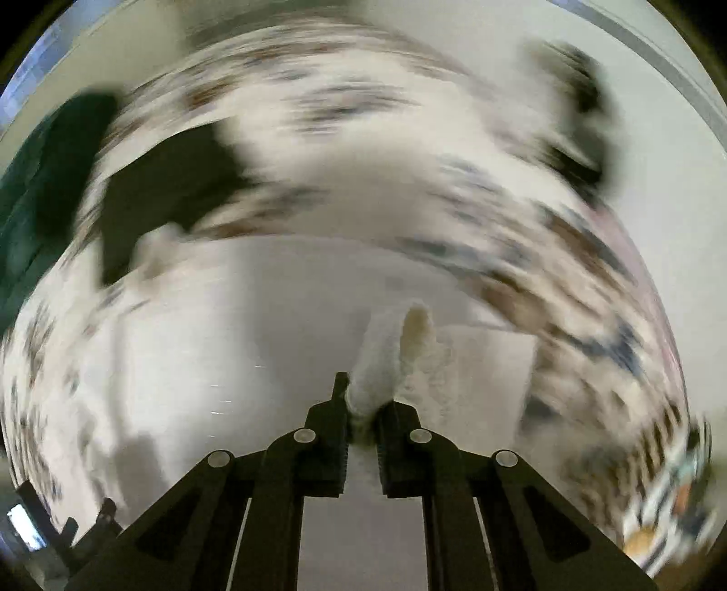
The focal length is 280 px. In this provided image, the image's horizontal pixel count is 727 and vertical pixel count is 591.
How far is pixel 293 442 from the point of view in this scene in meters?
0.068

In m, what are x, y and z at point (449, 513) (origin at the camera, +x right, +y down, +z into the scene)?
(0.018, 0.040, 0.043)

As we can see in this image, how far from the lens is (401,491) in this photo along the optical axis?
0.193ft

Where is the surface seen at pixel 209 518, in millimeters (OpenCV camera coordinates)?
(-31, 43, 40)

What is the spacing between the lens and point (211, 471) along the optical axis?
5.5 centimetres

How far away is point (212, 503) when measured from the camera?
0.148 ft

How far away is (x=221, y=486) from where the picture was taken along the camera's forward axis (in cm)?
5.1

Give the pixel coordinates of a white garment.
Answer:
[391,359]

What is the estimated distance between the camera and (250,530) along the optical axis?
0.123 ft

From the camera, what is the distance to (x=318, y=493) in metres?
0.059

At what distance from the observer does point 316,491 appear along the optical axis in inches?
2.30
